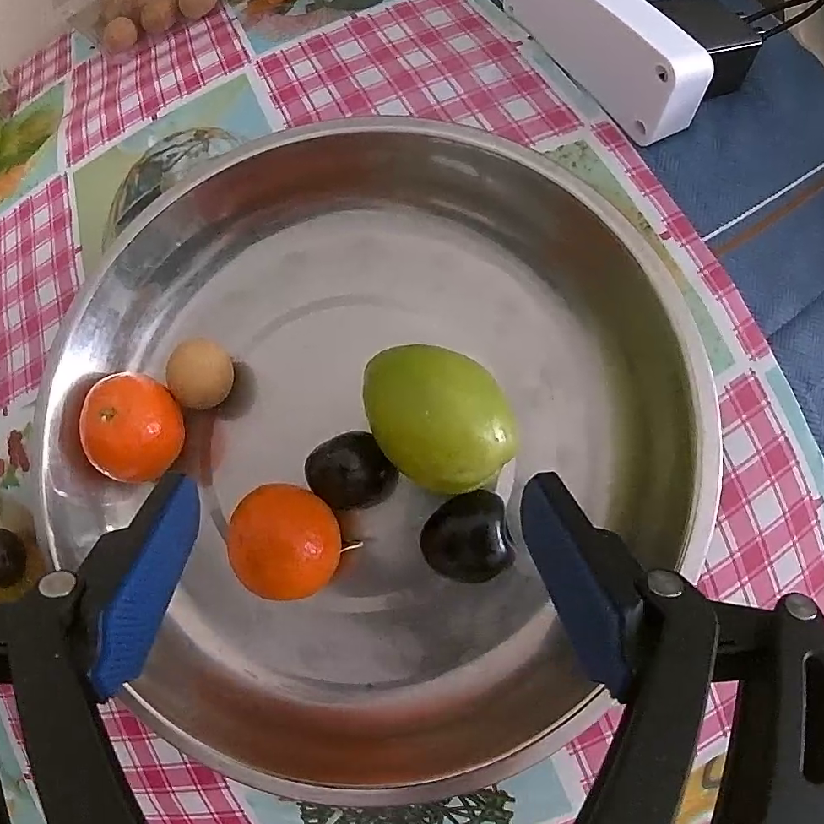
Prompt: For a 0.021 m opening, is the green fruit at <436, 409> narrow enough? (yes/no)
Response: no

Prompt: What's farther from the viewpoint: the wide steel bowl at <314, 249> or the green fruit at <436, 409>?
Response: wide steel bowl

